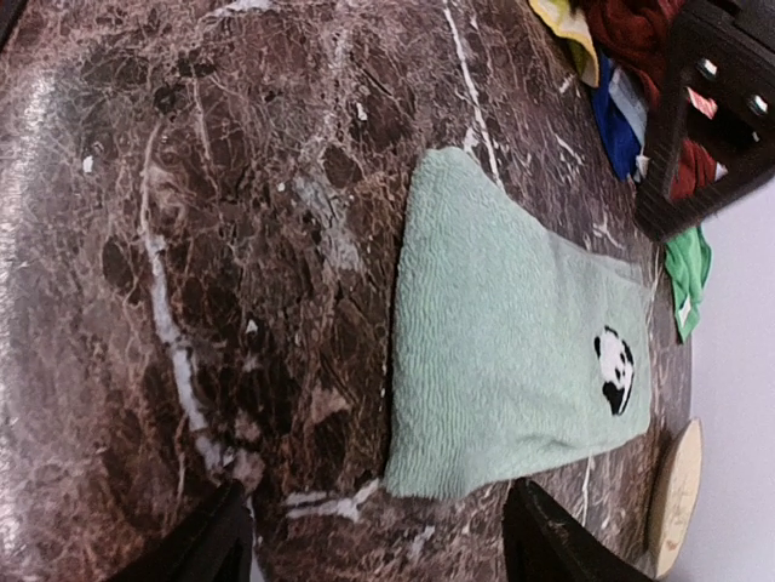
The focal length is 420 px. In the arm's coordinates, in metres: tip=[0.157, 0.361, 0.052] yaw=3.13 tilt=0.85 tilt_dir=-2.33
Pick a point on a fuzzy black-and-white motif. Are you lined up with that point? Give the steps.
Fuzzy black-and-white motif: pixel (614, 357)
Where the gripper would land, going straight down: (298, 464)
Error right in the picture ≈ 0.195 m
Error up in the picture ≈ 0.029 m
Picture right, in the arm's axes = (cos(yaw), sin(yaw)) = (cos(3.13), sin(3.13)) = (-1.000, 0.012)
Picture up, in the arm's axes = (-sin(yaw), cos(yaw)) = (-0.012, -1.000)
Move = error right × picture right + error up × picture up = 0.195 × (-1.000, 0.012) + 0.029 × (-0.012, -1.000) = (-0.195, -0.027) m
Target = tip + move = (0.157, 0.361) + (-0.195, -0.027) = (-0.038, 0.334) m
Distance to move = √((-0.195)² + (-0.027)²) = 0.197 m
Lined up (within 0.02 m)? 0.197 ≥ 0.02, so no
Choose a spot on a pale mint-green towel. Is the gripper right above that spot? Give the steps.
Pale mint-green towel: pixel (506, 393)
Where the gripper would land, going straight down: (298, 464)
Error right in the picture ≈ 0.082 m
Error up in the picture ≈ 0.019 m
Picture right, in the arm's axes = (cos(yaw), sin(yaw)) = (cos(3.13), sin(3.13)) = (-1.000, 0.012)
Picture up, in the arm's axes = (-sin(yaw), cos(yaw)) = (-0.012, -1.000)
Move = error right × picture right + error up × picture up = 0.082 × (-1.000, 0.012) + 0.019 × (-0.012, -1.000) = (-0.082, -0.018) m
Target = tip + move = (0.157, 0.361) + (-0.082, -0.018) = (0.075, 0.343) m
Distance to move = √((-0.082)² + (-0.018)²) = 0.084 m
Lined up (within 0.02 m)? 0.084 ≥ 0.02, so no
